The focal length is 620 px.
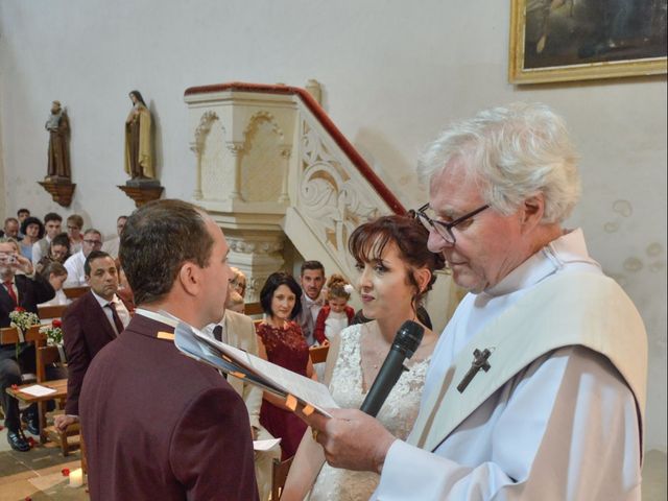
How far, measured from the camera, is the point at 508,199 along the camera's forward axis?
1.26m

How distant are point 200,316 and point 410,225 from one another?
1001mm

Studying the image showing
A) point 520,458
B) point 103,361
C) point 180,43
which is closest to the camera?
point 520,458

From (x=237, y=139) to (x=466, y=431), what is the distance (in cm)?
547

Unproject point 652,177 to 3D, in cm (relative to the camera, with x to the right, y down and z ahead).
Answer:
(265, -60, 514)

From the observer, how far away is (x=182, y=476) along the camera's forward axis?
1.27 meters

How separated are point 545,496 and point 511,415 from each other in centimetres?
15

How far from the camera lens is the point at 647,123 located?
5.17 metres

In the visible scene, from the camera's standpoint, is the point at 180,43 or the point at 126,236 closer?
the point at 126,236

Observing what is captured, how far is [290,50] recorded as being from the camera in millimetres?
8000

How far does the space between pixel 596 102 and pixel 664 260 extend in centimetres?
150

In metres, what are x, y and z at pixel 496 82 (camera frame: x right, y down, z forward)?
(1.61, -1.66, 6.13)

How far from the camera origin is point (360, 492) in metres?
2.10

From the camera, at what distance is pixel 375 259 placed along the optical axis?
2262mm

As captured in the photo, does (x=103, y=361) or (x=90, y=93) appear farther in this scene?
(x=90, y=93)

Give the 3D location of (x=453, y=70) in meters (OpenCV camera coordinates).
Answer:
(1.25, -1.88, 6.46)

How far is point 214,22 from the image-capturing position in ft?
29.4

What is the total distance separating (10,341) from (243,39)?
529 centimetres

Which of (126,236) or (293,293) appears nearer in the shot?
(126,236)

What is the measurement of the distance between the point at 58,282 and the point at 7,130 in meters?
9.16

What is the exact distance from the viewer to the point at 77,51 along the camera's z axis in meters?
11.9

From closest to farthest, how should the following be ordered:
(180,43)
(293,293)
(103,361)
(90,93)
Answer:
(103,361) < (293,293) < (180,43) < (90,93)

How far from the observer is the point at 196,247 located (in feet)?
4.91
